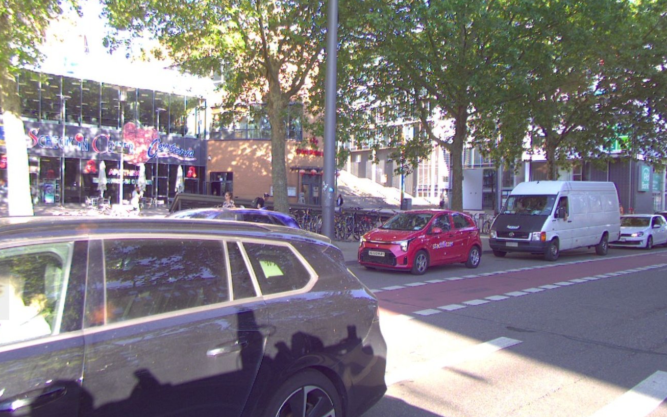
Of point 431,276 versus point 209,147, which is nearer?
point 431,276

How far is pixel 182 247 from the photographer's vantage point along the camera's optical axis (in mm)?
2641

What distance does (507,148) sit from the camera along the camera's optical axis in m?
35.6

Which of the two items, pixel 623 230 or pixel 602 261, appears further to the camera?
pixel 623 230

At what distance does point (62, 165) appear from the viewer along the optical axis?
3603 cm

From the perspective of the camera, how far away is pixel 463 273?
11.8 m

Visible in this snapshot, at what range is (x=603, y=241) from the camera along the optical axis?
62.1ft

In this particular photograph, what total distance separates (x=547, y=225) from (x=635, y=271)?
3170mm

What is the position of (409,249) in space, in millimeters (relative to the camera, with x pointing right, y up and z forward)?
(1663, -875, 11620)

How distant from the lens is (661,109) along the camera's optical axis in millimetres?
27632

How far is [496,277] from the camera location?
11.5 meters

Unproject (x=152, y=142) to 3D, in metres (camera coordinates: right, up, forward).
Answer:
(-15.50, 5.47, 41.92)

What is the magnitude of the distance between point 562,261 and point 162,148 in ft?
116

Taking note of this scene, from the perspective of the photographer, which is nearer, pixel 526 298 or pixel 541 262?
pixel 526 298

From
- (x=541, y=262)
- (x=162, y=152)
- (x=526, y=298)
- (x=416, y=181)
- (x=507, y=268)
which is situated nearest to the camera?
(x=526, y=298)

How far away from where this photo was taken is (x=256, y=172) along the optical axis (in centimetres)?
4458

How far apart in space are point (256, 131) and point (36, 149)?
62.4ft

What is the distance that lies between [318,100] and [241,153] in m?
27.2

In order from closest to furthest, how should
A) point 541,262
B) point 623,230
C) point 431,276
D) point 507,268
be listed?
point 431,276
point 507,268
point 541,262
point 623,230

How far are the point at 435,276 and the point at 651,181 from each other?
56.3 meters

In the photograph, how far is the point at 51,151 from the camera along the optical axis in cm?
3636

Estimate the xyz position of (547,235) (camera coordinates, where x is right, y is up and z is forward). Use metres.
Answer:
(6.34, -0.77, 15.91)

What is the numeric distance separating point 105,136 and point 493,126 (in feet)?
98.1
